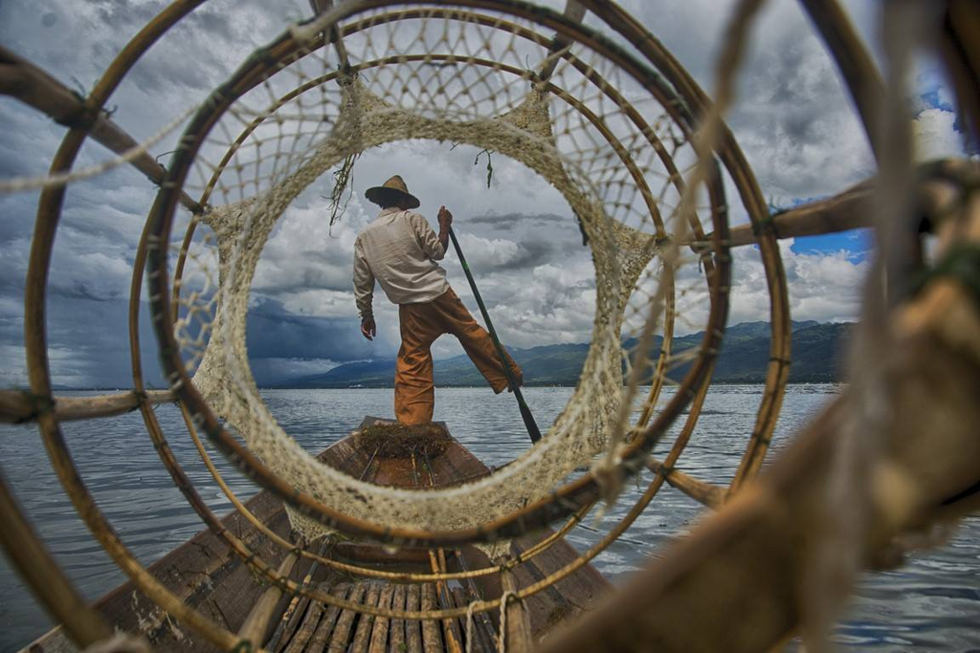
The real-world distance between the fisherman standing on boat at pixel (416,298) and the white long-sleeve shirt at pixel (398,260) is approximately 0.28 meters.
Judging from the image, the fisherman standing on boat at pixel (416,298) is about 1.60 meters long.
